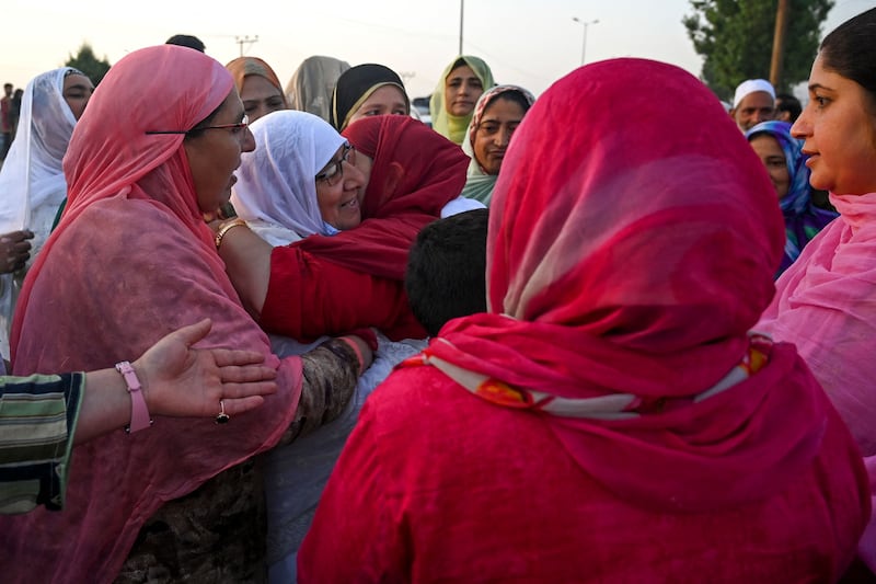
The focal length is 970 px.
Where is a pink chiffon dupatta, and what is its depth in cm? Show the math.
Pixel: (642, 289)
Edge pixels: (576, 72), (711, 506)
Size in pixels = sqrt((711 - 576)**2 + (506 - 72)**2) = 455 px
Actual size ~ 37.7 cm
Distance = focal length * actual size / size in pixels = 970 * 37.7 / 455 = 80.4 cm
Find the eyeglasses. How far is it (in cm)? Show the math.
Pixel: (219, 126)
Edge pixels: (146, 133), (249, 124)
Size in pixels = sqrt((249 - 146)**2 + (133 - 124)**2) = 103 px
Actual size ~ 14.1 cm
Distance = focal length * actual size / size in pixels = 970 * 14.1 / 103 = 132.8 cm
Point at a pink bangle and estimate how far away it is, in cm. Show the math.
Pixel: (135, 399)
Edge pixels: (125, 361), (141, 428)
Size in pixels = sqrt((141 - 125)**2 + (428 - 361)**2) = 69 px
Actual size ~ 6.9 cm
Distance = focal length * actual size / size in pixels = 970 * 6.9 / 69 = 97.0 cm
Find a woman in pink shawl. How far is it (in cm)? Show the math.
Pixel: (604, 375)
Edge pixels: (495, 581), (736, 129)
Size in pixels = sqrt((736 - 495)**2 + (581 - 129)**2) = 512 px
Actual size ~ 42.7 cm
Distance = focal length * actual size / size in pixels = 970 * 42.7 / 512 = 80.9 cm
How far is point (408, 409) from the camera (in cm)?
83.6
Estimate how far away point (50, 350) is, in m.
1.135
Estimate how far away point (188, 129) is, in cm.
125.2
